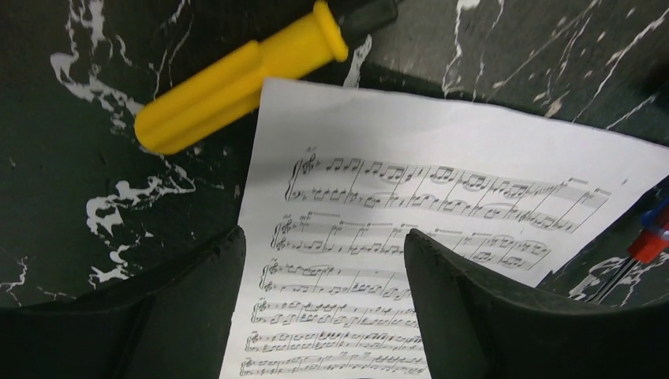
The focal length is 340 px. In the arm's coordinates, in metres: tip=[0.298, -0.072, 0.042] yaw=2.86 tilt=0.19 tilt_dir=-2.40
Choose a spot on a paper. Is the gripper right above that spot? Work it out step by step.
Paper: pixel (377, 163)
Where the gripper would land: (318, 194)
Error right in the image ≈ 0.027 m
Error up in the image ≈ 0.017 m
Image right, in the arm's axes = (cos(yaw), sin(yaw)) = (cos(2.86), sin(2.86)) = (-0.961, 0.278)
Image up, in the arm's axes = (-sin(yaw), cos(yaw)) = (-0.278, -0.961)
Move = error right × image right + error up × image up = 0.027 × (-0.961, 0.278) + 0.017 × (-0.278, -0.961) = (-0.031, -0.009) m
New position = tip + move = (0.298, -0.072) + (-0.031, -0.009) = (0.267, -0.081) m
Length of the move = √((-0.031)² + (-0.009)²) = 0.032 m
Lined up (within 0.02 m)? 0.032 ≥ 0.02, so no
